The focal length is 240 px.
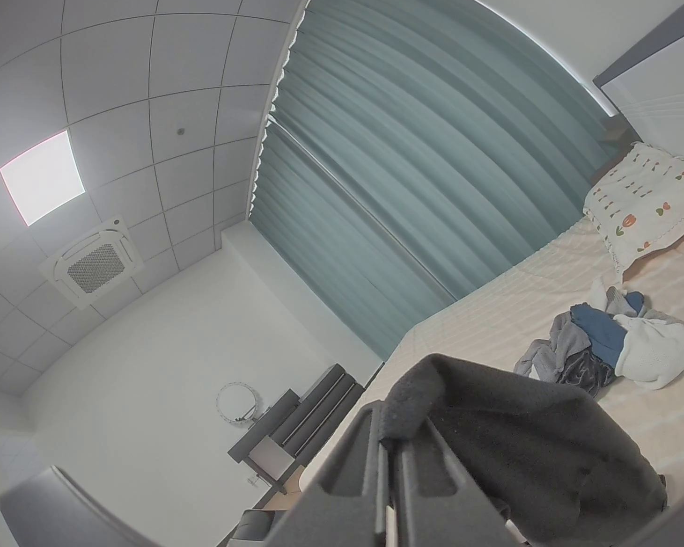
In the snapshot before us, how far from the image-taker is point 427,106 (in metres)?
1.346

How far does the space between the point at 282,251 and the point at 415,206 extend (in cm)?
214.8

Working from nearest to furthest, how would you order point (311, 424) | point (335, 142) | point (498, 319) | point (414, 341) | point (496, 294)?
point (498, 319), point (496, 294), point (414, 341), point (335, 142), point (311, 424)

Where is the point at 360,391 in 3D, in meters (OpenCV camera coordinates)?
(0.207, 1.499, 2.901)

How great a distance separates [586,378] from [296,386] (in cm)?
320.3

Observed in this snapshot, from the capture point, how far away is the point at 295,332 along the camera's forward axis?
3.307 meters

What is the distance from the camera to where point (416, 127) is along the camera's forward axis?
57.76 inches

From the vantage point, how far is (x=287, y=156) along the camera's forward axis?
2.418 m

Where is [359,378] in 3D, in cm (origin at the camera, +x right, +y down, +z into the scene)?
(20.1, 136.4, 301.2)

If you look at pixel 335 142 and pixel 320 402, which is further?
pixel 320 402

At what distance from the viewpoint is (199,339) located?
293.6cm

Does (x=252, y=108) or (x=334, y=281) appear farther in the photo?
(x=334, y=281)

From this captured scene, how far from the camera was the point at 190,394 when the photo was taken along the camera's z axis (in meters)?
2.573

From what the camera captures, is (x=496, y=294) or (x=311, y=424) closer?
(x=496, y=294)

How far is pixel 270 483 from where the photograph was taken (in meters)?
2.234

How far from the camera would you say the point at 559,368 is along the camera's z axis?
0.353 meters

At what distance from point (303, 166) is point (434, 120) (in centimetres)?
138.8

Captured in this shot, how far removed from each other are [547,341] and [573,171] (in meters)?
1.254

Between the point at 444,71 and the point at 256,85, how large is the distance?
5.534 ft

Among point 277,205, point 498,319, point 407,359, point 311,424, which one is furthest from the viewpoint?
point 277,205

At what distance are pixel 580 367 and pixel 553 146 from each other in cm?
136.2

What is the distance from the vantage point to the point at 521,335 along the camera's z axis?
68.2cm

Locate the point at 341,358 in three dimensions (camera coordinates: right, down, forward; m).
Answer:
(-0.029, 1.103, 3.070)
